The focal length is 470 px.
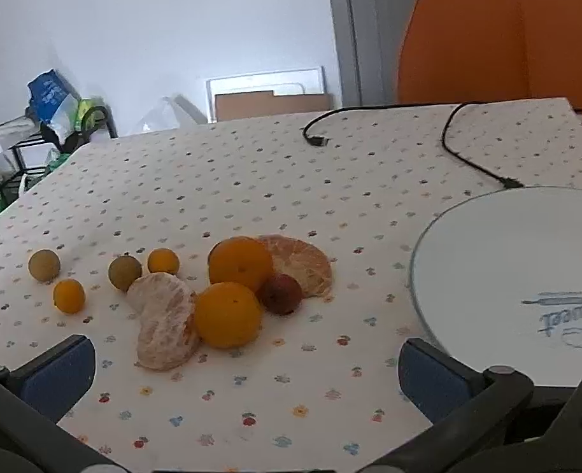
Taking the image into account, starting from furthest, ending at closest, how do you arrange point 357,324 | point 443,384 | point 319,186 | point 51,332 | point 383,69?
point 383,69
point 319,186
point 51,332
point 357,324
point 443,384

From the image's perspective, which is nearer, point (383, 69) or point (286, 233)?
point (286, 233)

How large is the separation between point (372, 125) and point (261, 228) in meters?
0.249

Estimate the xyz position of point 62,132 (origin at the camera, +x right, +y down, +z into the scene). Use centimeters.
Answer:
(-95.9, -44.3, 181.2)

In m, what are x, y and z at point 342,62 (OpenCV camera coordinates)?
(0.207, -0.669, 1.744)

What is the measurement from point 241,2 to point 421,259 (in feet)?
5.563

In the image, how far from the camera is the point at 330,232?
14.83 inches

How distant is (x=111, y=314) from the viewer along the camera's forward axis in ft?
1.058

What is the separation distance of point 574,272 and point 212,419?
0.814ft

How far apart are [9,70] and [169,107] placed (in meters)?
0.945

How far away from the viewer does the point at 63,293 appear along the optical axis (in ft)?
1.048

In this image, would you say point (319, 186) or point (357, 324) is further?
point (319, 186)

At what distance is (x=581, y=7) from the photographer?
0.663 m

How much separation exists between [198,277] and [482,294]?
0.201 metres

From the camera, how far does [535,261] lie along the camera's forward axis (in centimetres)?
29.5

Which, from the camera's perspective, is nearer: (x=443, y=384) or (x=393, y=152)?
(x=443, y=384)

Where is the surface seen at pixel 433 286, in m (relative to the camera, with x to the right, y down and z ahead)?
(0.080, 0.028, 0.257)

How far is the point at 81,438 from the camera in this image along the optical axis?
0.748ft

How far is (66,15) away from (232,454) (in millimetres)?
2092

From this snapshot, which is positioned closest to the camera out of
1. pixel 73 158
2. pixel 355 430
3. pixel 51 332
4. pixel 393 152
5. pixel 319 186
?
pixel 355 430

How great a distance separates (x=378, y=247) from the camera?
0.349 metres

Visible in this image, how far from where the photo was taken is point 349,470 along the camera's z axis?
0.202 meters

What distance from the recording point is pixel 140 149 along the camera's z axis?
0.619 m
